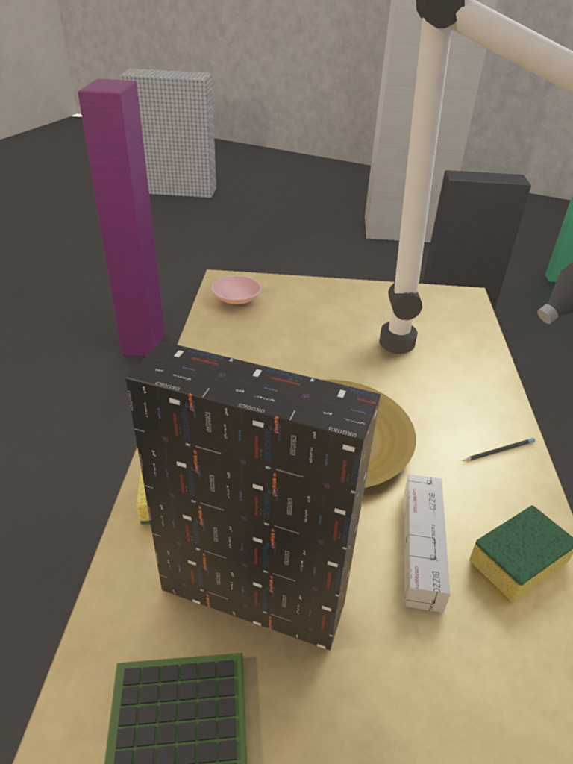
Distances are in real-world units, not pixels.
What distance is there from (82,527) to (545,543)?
1.319 m

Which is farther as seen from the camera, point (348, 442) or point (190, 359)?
point (190, 359)

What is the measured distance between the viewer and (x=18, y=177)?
380.2cm

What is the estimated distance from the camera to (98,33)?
179.33 inches

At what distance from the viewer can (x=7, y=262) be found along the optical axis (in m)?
2.891

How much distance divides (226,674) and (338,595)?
146mm

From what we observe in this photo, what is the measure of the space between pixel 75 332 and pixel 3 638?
4.353 ft

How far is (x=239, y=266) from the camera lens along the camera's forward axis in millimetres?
2937

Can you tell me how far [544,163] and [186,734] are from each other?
405.1 centimetres

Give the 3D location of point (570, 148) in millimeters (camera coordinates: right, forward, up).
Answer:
(1768, 3664, 1457)

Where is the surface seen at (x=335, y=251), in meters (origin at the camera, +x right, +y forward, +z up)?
(0.258, 3.108, 0.688)

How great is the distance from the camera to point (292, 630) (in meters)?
0.642

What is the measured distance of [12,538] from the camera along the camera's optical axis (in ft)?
5.328

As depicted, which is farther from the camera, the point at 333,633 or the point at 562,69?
the point at 562,69

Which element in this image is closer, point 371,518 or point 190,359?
point 190,359

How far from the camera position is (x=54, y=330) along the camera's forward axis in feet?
7.995

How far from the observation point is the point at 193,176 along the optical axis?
3.567 meters

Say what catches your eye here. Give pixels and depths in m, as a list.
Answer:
- box (252,485): 0.520 m
- pencil (500,449): 0.886 m
